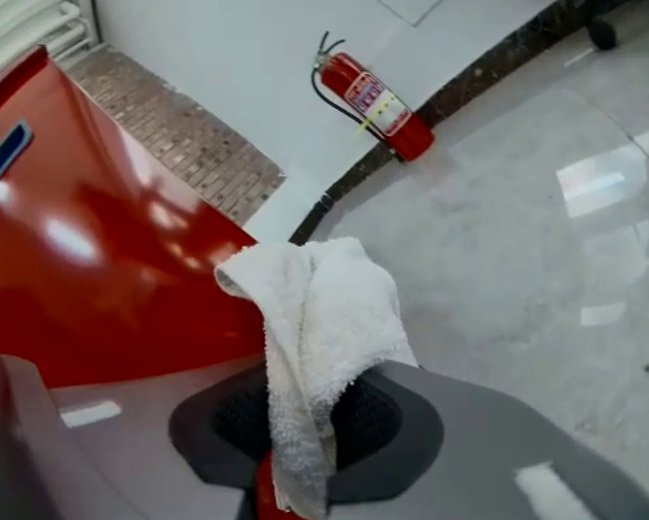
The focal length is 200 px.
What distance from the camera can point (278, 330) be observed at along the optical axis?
0.08m

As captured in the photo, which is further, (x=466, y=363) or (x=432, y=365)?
(x=432, y=365)

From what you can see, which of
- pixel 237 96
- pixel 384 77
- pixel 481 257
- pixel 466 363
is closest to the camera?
pixel 466 363

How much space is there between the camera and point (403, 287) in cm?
31.2

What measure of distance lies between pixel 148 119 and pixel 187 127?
283mm

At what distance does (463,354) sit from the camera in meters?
0.17

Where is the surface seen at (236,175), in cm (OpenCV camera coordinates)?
(-53.2, -51.0, 111.2)

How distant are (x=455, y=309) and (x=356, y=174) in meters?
0.94

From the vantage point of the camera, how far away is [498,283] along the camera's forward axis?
18.4cm

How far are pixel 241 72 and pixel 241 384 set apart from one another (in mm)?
1269

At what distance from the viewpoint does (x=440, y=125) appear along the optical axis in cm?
58.1

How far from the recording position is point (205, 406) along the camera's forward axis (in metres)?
0.05

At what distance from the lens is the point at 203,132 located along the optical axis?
1040mm

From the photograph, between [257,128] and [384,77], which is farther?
[257,128]

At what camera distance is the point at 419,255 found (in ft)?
1.06

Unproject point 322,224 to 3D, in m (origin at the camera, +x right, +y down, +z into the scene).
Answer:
(-0.011, -0.204, 1.150)

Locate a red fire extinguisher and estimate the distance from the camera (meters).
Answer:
(372,109), 0.531 meters

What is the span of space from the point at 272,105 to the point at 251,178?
449 millimetres
